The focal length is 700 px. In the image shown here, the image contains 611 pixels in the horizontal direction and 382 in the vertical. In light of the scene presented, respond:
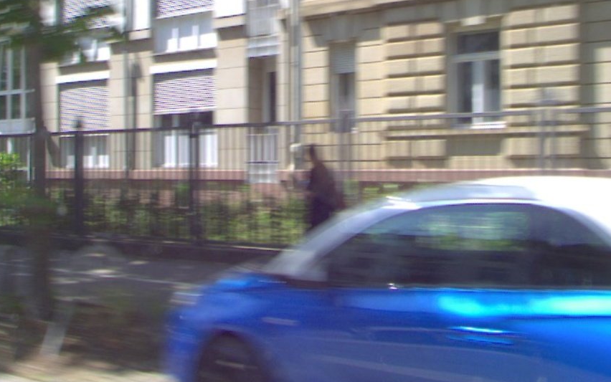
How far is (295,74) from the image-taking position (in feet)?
53.9

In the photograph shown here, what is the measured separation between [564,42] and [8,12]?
34.3 feet

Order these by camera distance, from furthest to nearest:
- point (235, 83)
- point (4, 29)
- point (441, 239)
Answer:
point (235, 83), point (4, 29), point (441, 239)

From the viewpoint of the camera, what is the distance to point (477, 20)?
14.0 m

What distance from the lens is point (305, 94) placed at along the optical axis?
16.4m

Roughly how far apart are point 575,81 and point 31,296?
33.9 ft

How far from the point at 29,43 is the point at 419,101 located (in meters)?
9.87

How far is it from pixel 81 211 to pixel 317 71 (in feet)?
21.8

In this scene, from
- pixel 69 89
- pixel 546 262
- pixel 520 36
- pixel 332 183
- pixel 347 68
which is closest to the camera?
pixel 546 262

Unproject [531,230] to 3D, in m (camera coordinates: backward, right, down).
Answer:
(-3.43, 1.08, 0.18)

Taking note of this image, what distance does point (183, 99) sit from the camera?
18.2 meters

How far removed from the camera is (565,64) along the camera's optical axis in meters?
13.2

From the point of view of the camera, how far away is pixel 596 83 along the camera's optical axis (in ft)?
43.1

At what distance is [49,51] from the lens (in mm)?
6118

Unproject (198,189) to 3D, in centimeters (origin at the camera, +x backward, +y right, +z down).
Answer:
(-1050, -161, -2)

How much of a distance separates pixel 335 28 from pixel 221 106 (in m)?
3.57

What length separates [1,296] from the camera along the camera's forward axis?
788 cm

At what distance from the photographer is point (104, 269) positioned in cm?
974

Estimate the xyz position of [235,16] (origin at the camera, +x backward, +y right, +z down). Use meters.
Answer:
(-17.18, -1.74, -4.15)

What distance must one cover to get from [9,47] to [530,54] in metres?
10.2

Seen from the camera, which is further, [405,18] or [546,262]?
[405,18]

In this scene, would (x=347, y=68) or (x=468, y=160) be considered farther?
(x=347, y=68)

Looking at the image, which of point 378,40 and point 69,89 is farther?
point 69,89
